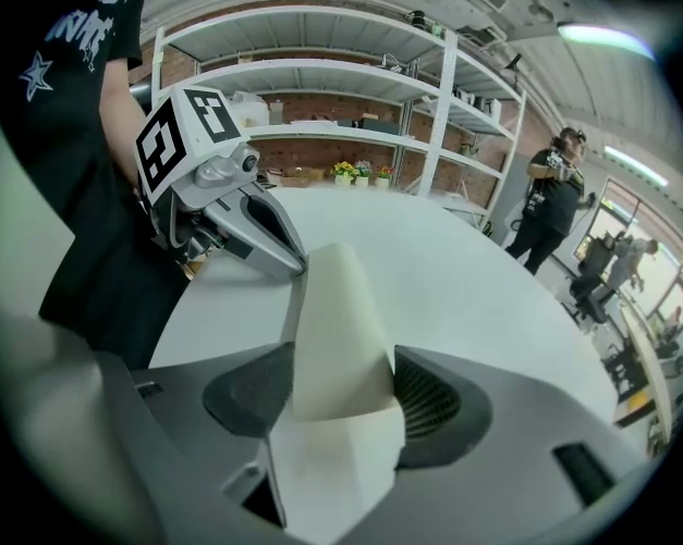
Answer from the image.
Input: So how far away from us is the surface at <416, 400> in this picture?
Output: Looks like 6.9 cm.
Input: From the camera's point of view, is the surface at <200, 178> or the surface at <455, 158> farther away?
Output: The surface at <455, 158> is the more distant one.
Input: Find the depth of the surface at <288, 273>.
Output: Close to 16.1 cm.
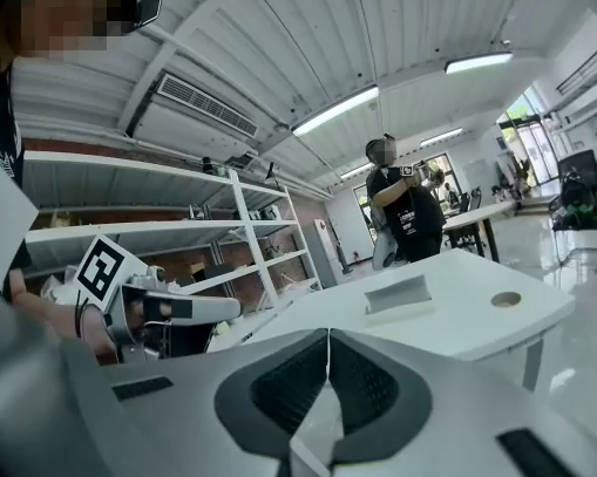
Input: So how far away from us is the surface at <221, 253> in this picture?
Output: Looks like 199.8 cm.
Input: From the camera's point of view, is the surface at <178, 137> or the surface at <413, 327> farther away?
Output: The surface at <178, 137> is the more distant one.
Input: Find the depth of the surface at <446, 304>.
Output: Close to 28.5 cm.
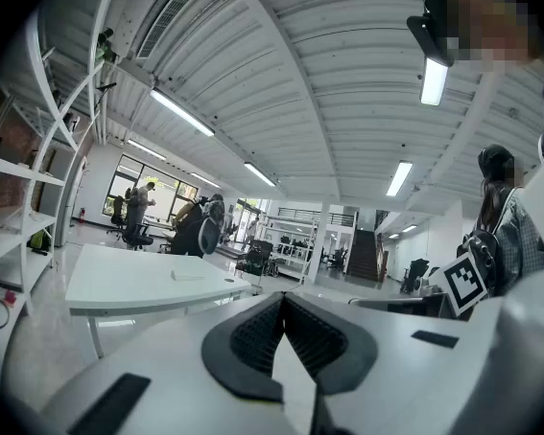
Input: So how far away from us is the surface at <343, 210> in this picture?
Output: Looks like 487.2 cm.
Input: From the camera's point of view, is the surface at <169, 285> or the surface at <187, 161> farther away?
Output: The surface at <187, 161> is the more distant one.
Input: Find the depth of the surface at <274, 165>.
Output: Close to 361.1 cm.
